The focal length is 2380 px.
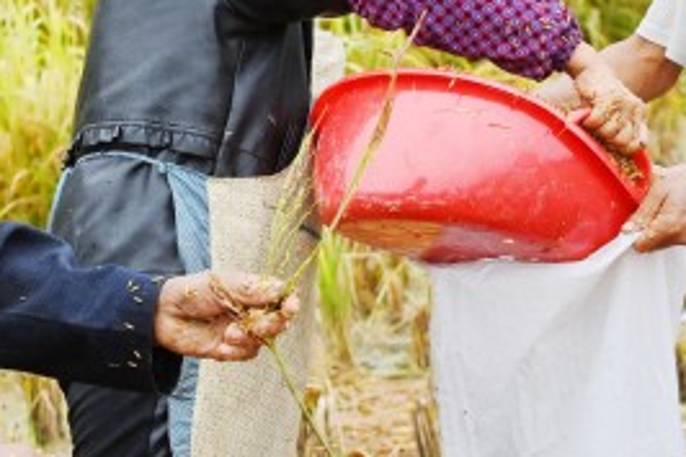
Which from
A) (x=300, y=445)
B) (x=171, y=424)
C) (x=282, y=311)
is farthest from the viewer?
(x=300, y=445)

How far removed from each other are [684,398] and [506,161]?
2649 mm

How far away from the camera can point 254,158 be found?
3.15 m

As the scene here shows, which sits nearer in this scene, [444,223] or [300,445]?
[444,223]

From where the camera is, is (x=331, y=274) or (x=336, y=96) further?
(x=331, y=274)

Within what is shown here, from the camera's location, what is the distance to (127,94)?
3.14 metres

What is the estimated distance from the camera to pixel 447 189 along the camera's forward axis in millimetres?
2970

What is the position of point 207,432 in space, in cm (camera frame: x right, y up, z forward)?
(-17, -26, 308)

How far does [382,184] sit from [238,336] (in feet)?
1.37

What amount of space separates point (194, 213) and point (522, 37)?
1.72 ft

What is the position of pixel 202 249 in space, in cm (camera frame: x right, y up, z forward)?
(-18, -3, 310)

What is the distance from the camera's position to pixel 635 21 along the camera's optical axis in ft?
28.0

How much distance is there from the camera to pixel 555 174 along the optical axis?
9.84 feet

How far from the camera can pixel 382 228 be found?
3.12 m

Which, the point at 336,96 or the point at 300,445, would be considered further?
the point at 300,445

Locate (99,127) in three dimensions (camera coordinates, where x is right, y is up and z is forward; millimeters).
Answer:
(-323, 134, 3161)

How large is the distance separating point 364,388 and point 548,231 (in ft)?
8.90

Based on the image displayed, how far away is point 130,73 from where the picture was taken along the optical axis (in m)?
3.14

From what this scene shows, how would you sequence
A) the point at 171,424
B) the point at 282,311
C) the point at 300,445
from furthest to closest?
the point at 300,445 > the point at 171,424 > the point at 282,311

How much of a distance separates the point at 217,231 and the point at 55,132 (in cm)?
348

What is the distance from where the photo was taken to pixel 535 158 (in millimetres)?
2979

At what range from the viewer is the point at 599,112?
2.93m

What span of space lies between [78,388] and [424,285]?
342cm
